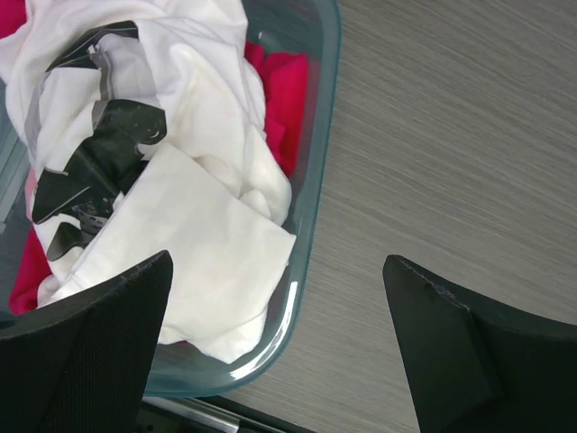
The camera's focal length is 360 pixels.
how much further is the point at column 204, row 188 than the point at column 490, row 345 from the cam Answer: About 17.5 cm.
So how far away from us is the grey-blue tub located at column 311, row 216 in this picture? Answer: Maybe 27.7 cm.
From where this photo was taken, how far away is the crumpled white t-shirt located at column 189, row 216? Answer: Roughly 25.0 cm.
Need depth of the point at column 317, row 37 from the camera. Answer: That's 29.3 cm.
